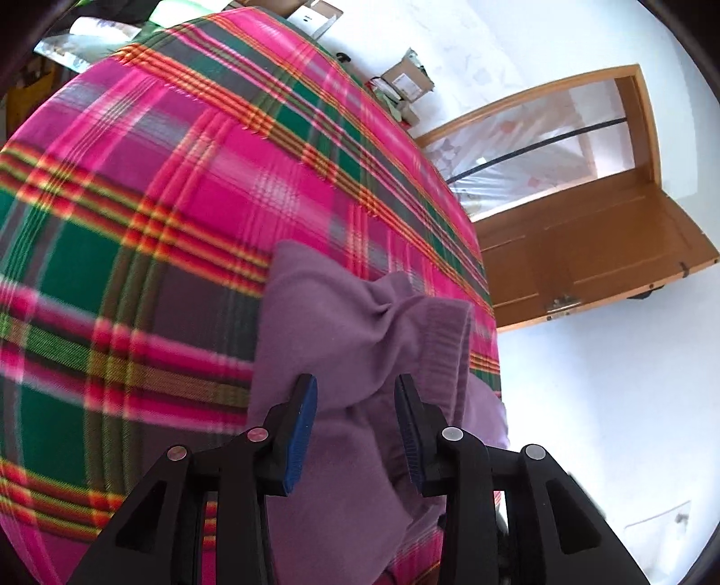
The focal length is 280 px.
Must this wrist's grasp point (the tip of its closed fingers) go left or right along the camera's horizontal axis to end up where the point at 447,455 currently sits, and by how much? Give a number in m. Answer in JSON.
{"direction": "right", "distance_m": 0.028}

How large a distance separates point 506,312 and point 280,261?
1314mm

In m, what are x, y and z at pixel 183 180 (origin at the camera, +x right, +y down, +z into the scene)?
(-0.103, -0.076, 0.127)

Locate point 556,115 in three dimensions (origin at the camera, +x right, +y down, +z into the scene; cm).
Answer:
(122.5, -119.8, 106.1)

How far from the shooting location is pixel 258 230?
165 mm

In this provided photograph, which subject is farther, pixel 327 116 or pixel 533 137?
pixel 533 137

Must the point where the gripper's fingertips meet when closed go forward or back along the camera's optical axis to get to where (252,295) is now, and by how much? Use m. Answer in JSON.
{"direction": "forward", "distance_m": 0.021}

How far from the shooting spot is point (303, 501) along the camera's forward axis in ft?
0.365

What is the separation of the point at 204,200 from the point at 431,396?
0.184 m

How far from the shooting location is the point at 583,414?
3.113 feet

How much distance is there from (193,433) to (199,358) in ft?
0.122

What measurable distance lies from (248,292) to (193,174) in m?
0.083

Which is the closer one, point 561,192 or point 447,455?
point 447,455

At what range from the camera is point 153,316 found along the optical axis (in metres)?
0.105

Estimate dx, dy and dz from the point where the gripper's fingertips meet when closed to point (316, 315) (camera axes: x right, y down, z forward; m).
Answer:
(-0.021, -0.031, 0.011)

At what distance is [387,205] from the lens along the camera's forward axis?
1.031 feet

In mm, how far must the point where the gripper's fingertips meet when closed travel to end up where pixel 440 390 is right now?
67

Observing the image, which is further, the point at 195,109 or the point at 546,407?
the point at 546,407

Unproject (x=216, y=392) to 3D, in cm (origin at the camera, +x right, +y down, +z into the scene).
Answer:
(-7.1, 4.2, 12.1)

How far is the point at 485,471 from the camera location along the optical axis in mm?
62

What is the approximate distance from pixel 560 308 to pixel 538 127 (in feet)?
3.858

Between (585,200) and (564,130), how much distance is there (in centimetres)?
48.1

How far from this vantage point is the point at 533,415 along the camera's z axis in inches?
44.47

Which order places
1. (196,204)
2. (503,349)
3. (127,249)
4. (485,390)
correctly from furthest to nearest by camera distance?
(503,349)
(485,390)
(196,204)
(127,249)

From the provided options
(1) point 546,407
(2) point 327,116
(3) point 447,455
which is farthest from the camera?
(1) point 546,407

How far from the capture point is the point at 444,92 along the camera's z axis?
1.011 m

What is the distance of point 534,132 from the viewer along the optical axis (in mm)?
1226
